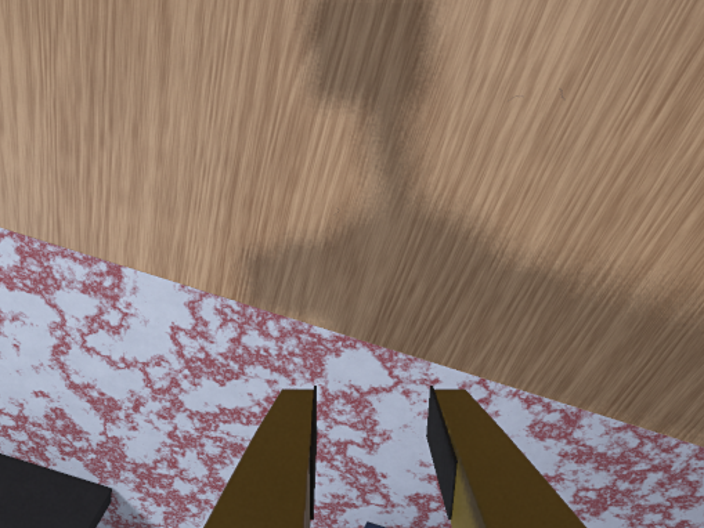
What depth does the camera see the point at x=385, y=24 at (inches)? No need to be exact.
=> Around 8 inches
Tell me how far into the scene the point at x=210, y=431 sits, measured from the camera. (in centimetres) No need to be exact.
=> Around 147 centimetres
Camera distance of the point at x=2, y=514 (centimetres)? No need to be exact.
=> Around 150 centimetres
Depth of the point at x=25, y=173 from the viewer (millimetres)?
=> Around 243 millimetres
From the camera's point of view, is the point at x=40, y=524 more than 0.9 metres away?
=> Yes
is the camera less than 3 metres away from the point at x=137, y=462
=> Yes
